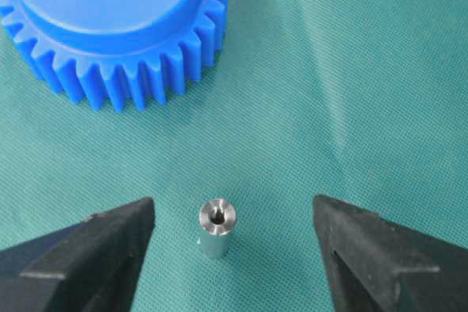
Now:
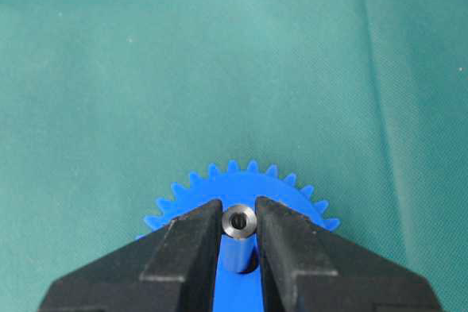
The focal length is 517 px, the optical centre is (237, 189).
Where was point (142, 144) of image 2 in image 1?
out of view
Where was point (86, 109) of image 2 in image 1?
out of view
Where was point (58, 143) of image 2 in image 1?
out of view
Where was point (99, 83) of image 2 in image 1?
out of view
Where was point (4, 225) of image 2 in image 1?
out of view
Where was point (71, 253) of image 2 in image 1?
out of view
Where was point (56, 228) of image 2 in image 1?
out of view
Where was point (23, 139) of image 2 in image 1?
out of view
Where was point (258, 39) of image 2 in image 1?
out of view
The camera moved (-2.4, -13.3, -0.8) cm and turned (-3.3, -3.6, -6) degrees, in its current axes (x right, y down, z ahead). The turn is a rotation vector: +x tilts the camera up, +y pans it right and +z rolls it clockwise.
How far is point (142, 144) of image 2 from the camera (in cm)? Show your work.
In image 1: out of view, so can't triangulate
Depth ≈ 25.0 cm
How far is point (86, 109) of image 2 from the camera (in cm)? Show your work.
In image 1: out of view, so can't triangulate
Depth ≈ 25.5 cm
